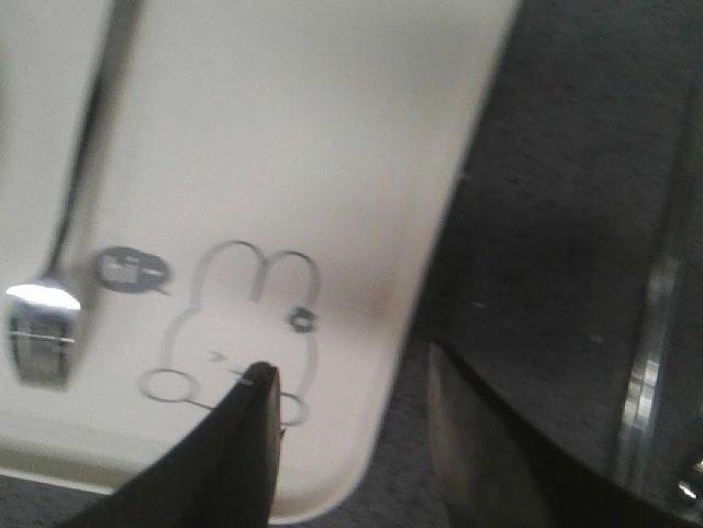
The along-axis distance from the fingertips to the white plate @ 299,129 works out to 12 cm.
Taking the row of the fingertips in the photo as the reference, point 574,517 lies below it.
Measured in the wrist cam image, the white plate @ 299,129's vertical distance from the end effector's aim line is 4 cm up.
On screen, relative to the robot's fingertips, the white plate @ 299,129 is higher.
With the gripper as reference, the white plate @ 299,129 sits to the left.
